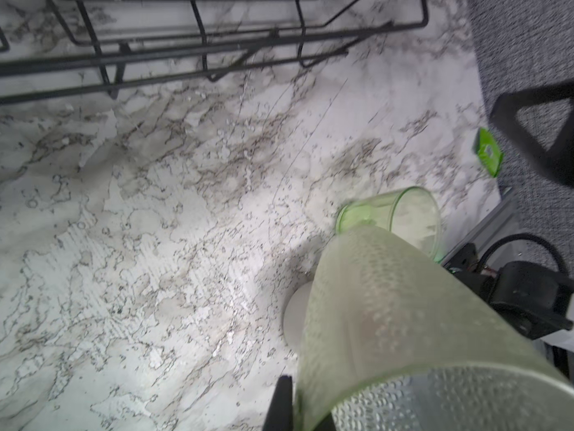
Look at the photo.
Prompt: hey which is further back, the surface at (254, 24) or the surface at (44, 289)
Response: It's the surface at (254, 24).

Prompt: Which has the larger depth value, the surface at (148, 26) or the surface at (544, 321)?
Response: The surface at (544, 321) is further.

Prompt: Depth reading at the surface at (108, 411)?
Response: The depth is 21.4 centimeters.

